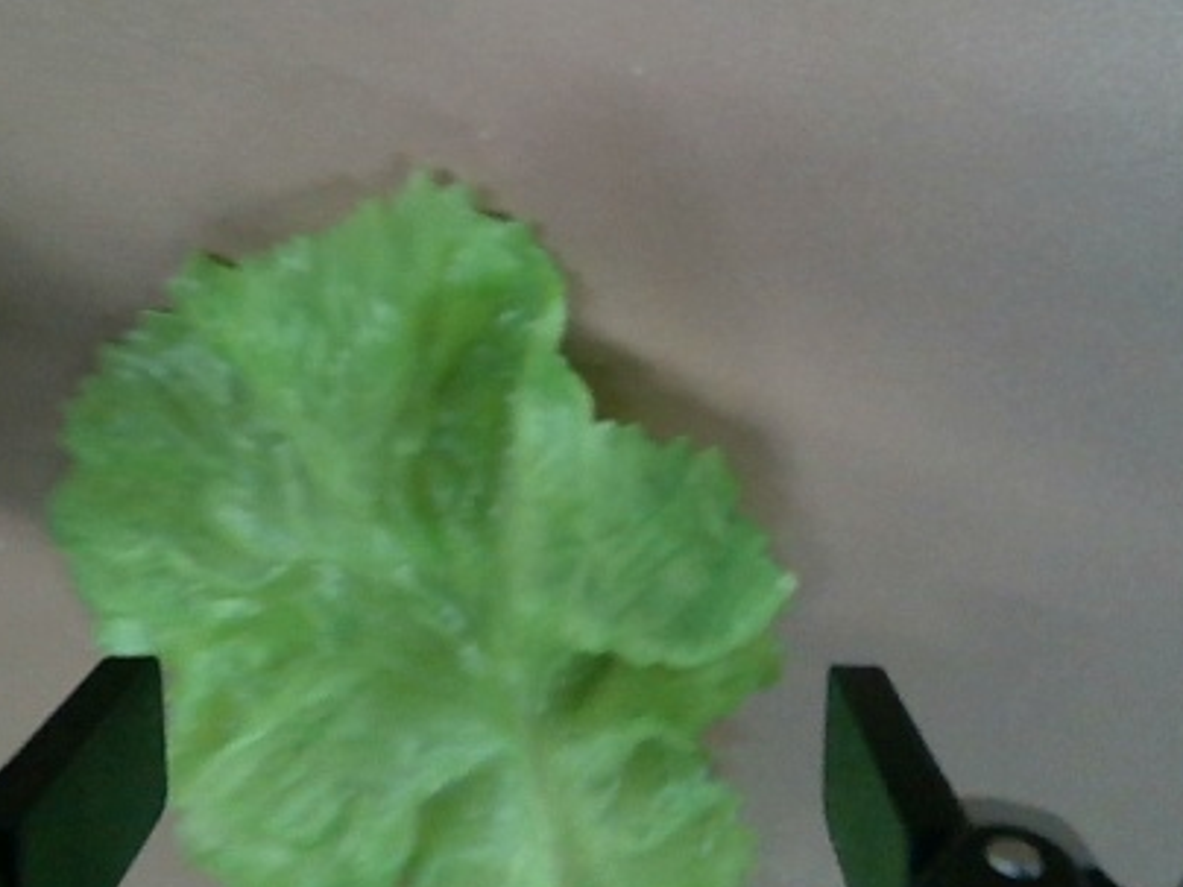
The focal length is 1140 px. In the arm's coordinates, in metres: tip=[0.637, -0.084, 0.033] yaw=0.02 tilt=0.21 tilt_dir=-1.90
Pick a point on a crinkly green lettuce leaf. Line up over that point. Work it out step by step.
Crinkly green lettuce leaf: pixel (423, 581)
Spot straight below the gripper: (516, 620)
Error right in the picture ≈ -0.016 m
Error up in the picture ≈ 0.004 m
Picture right, in the arm's axes = (cos(yaw), sin(yaw)) = (cos(0.02), sin(0.02)) = (1.000, 0.020)
Picture up, in the arm's axes = (-sin(yaw), cos(yaw)) = (-0.020, 1.000)
Move = error right × picture right + error up × picture up = -0.016 × (1.000, 0.020) + 0.004 × (-0.020, 1.000) = (-0.016, 0.004) m
New position = tip + move = (0.637, -0.084) + (-0.016, 0.004) = (0.621, -0.080) m
Length of the move = √((-0.016)² + 0.004²) = 0.016 m
Lined up already (within 0.02 m)? 0.016 < 0.02, so yes
